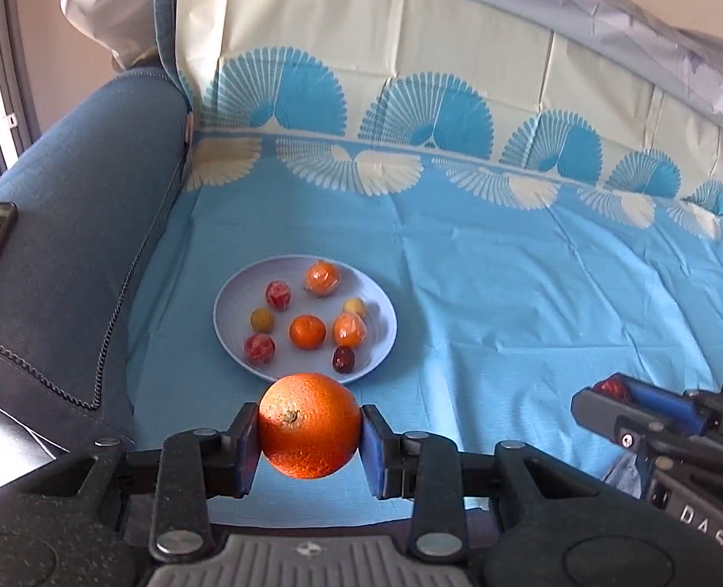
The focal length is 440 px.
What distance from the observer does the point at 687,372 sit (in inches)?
20.40

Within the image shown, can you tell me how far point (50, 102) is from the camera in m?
0.829

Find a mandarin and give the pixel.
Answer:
(308, 331)

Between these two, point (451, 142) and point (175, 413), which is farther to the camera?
point (451, 142)

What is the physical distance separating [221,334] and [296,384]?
1.025 feet

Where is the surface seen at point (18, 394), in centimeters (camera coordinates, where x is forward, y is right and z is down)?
(23.4, -23.7, 7.0)

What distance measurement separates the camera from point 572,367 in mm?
504

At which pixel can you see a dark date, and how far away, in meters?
(344, 359), 0.442 meters

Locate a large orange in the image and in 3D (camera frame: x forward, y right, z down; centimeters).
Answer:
(309, 426), at (13.1, -1.6, 4.1)

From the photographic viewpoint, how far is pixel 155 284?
49.4 cm

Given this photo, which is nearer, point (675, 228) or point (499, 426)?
point (499, 426)

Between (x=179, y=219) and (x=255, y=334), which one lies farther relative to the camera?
(x=179, y=219)

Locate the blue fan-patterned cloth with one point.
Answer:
[533,315]

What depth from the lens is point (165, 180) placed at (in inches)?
23.31

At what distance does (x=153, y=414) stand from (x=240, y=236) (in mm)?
299

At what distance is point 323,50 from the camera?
69.9cm

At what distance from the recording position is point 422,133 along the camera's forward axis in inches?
32.01

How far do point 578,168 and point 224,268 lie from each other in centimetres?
79.7

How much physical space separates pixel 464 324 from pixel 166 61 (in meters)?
0.665

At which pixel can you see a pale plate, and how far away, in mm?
(379, 327), 491 mm

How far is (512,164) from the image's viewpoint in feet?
2.863

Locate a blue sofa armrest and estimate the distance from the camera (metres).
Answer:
(89,244), 0.364 metres

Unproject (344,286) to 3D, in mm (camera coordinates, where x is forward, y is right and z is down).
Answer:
(534, -21, -8)
